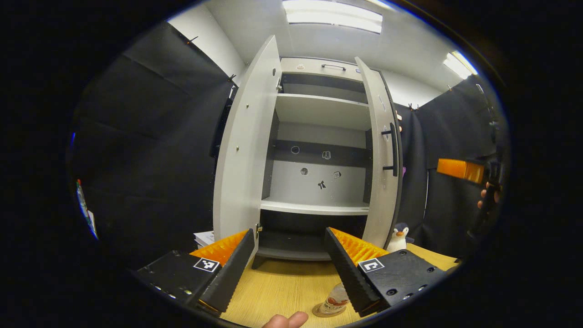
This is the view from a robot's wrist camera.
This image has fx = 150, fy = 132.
Prompt: Which one is less deep in the scene, pixel column 412, row 212 or pixel column 262, row 124? Tell me briefly.
Response: Pixel column 262, row 124, it seems.

Prompt: Answer this for the image: pixel column 242, row 103 closer to the camera than pixel column 365, row 165? Write 1 for yes and 0 for no.
Response: 1

Prompt: I need the actual distance from pixel column 242, row 103 to pixel column 231, row 205, not the on-screen one. [millimetres] Tell me briefly.
Response: I'd say 184 millimeters.

Prompt: Are the camera and pixel column 231, row 205 less than 90 millimeters apart? Write 1 for yes and 0 for no.
Response: 0

Prompt: How far back from the lens is pixel column 235, row 137 (millimetres)? Tell me briefly.
Response: It's about 206 millimeters away.

Prompt: Based on this photo, what's the distance between pixel column 412, row 212 and pixel column 262, row 124 (millimetres)? Tell me briefly.
Response: Looks like 1198 millimeters.

Prompt: camera to pixel column 313, row 153 distance pls
[millimetres] Tell me briefly.
Response: Looks like 706 millimeters.

Prompt: Please compute the straight-line distance between pixel column 313, row 153 and pixel column 365, row 165. [millimetres] Tell me briefly.
Response: It's about 284 millimeters.

